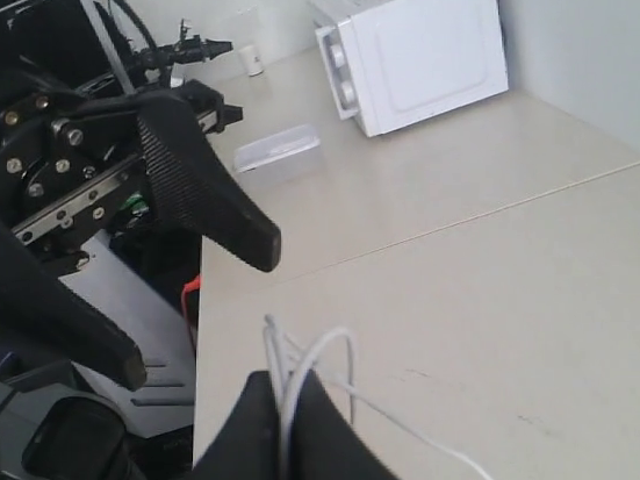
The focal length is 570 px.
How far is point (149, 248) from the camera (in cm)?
138.5
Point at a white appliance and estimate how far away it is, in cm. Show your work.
Pixel: (414, 61)
Endpoints: (328, 68), (501, 43)
Size in the image = √((501 − 328)² + (68 − 43)²) = 175 px
True size ≈ 34.7 cm
Depth = focal length × true size / size in the image = 570 × 34.7 / 175 = 113.0 cm
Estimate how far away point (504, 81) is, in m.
1.193
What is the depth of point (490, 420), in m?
0.577
